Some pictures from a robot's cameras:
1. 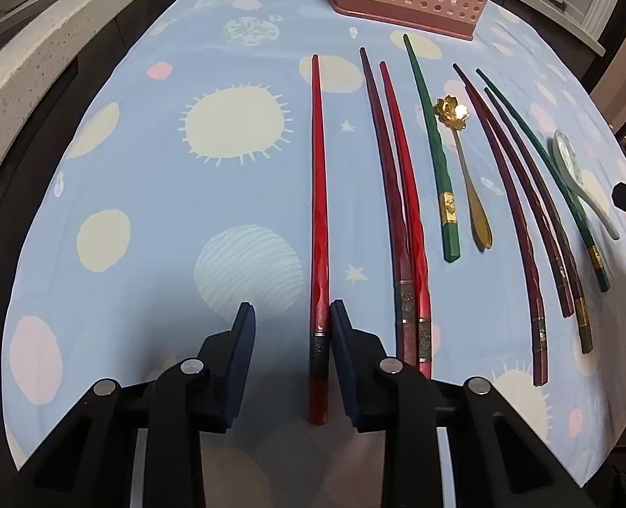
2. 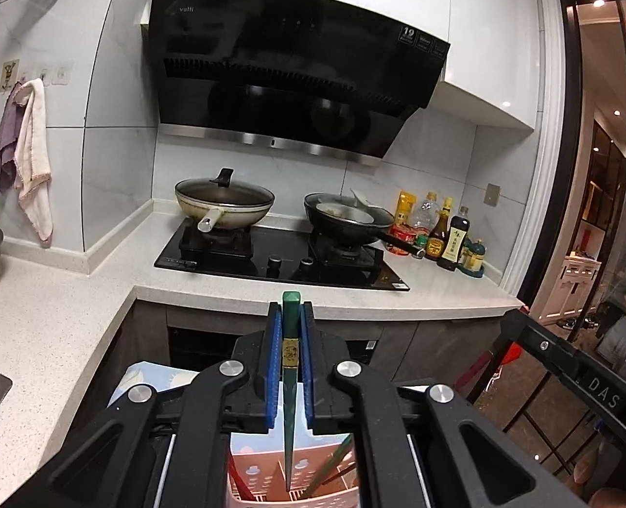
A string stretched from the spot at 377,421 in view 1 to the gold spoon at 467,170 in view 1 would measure 16.3 centimeters.
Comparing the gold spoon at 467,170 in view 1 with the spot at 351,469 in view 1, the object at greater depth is the gold spoon at 467,170 in view 1.
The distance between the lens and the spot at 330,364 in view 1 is 12.0 centimeters.
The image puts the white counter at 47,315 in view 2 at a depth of 41.0 centimeters.
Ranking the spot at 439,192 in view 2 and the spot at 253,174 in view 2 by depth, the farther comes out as the spot at 439,192 in view 2.
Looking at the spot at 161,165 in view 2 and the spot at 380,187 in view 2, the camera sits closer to the spot at 161,165 in view 2.
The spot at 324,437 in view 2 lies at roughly 30.0 centimeters from the camera.
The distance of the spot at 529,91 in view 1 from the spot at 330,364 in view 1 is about 35.1 centimeters.
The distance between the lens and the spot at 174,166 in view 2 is 106.6 centimeters.
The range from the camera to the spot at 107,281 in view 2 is 58.7 centimeters.
